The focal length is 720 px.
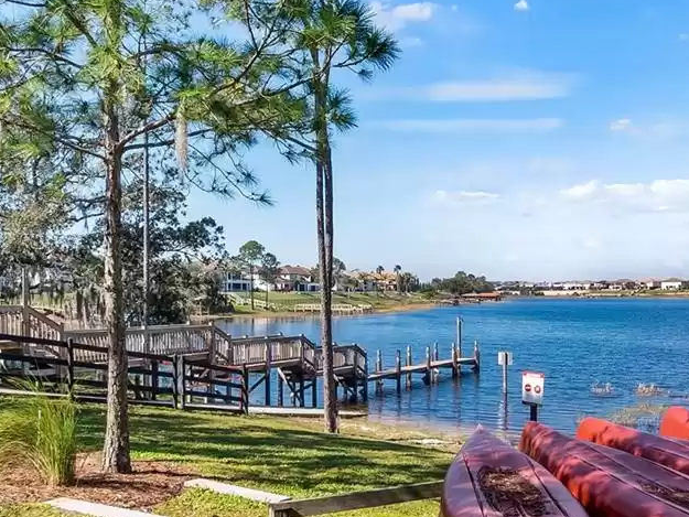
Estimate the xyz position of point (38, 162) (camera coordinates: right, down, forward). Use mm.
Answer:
(-2988, -899, 7411)

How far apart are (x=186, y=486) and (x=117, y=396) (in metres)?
1.15

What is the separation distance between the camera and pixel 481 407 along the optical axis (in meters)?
24.7

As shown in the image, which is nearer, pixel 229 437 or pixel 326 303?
pixel 229 437

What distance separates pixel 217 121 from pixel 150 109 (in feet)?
2.34

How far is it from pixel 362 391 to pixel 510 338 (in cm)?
3419

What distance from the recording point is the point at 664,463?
18.6 feet

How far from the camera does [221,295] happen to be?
52187mm

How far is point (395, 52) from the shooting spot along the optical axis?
645 cm

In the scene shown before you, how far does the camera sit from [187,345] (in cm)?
2161

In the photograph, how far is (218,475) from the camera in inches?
299

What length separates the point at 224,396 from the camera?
17.5m

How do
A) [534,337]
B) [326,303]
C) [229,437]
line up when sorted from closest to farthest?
[229,437] < [326,303] < [534,337]

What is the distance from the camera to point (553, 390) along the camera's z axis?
2715 centimetres

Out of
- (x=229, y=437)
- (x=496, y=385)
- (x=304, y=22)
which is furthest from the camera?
(x=496, y=385)

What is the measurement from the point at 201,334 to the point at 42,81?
15831 mm

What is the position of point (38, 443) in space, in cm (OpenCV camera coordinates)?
(-288, 178, 687)

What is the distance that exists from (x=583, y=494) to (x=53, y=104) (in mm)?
5552

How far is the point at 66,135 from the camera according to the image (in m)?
7.22

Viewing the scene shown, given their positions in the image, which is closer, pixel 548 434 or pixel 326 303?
pixel 548 434

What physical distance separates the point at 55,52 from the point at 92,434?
500 centimetres

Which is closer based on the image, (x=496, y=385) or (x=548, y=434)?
(x=548, y=434)

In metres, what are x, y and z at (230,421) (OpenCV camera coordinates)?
(-2.00, 2.96, 12.81)
